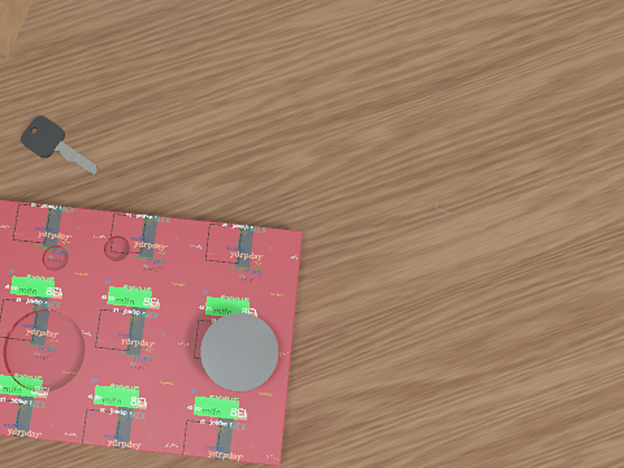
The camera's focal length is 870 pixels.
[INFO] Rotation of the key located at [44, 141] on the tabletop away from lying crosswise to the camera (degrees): 34 degrees
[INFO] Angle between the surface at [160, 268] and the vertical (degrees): 90 degrees
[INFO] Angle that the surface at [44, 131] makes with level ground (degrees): 0 degrees
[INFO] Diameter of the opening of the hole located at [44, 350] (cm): 5cm
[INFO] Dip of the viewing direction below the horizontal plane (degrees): 78 degrees
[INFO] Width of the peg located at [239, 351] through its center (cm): 4cm
